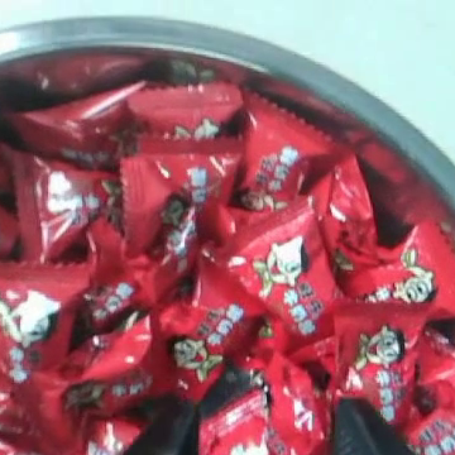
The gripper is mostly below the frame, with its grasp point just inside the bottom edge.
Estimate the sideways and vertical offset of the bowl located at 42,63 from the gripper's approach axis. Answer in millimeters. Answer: left by 59mm and up by 67mm
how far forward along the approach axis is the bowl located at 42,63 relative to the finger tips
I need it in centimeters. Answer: approx. 7.4cm
